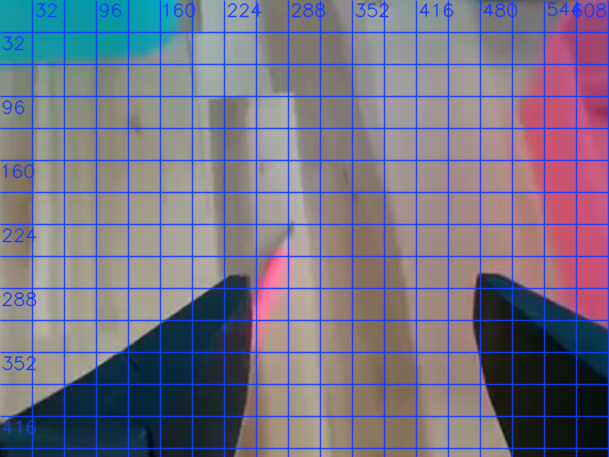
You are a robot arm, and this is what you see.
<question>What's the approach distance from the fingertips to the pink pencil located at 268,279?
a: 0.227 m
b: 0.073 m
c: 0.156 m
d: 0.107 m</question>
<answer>c</answer>
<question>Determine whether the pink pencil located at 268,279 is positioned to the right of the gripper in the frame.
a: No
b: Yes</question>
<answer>a</answer>
